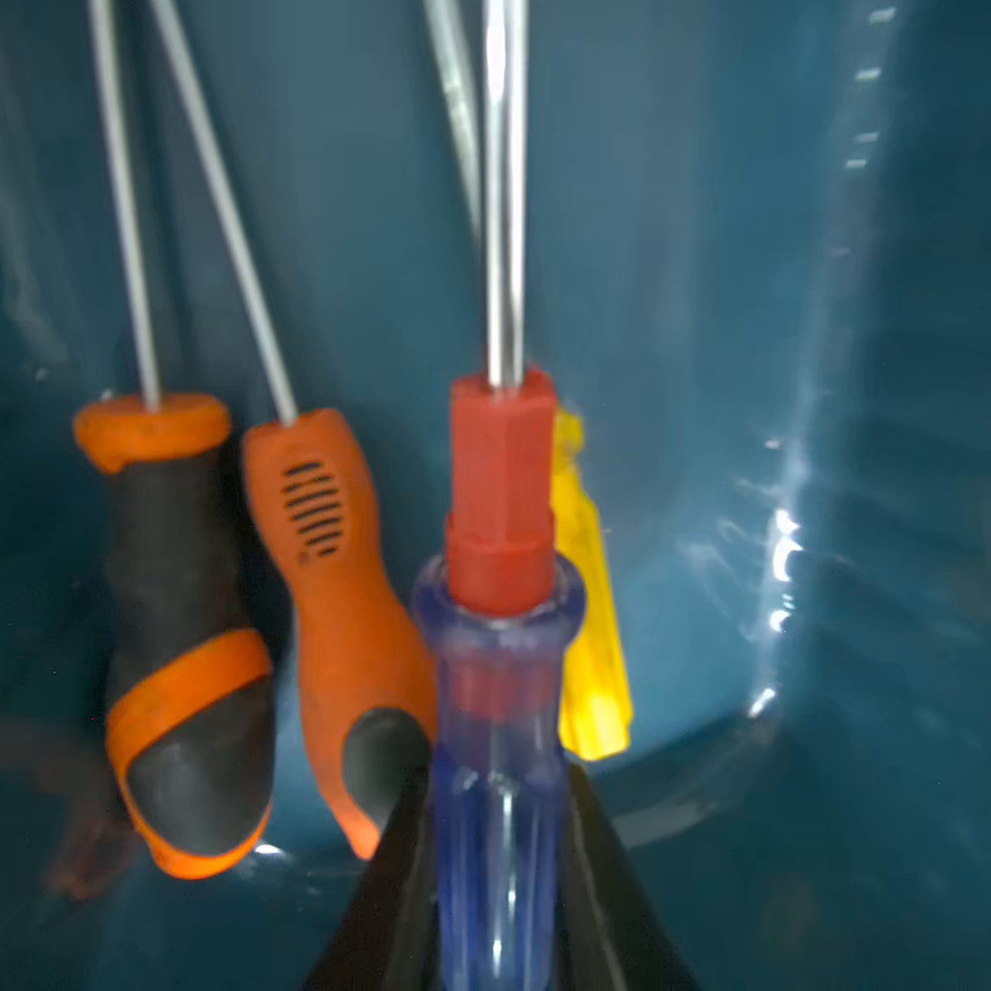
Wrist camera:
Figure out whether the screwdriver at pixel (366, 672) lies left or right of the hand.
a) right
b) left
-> b
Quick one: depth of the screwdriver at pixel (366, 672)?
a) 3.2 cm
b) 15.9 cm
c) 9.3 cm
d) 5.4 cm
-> c
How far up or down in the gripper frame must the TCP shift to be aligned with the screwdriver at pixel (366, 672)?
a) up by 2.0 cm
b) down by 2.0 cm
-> a
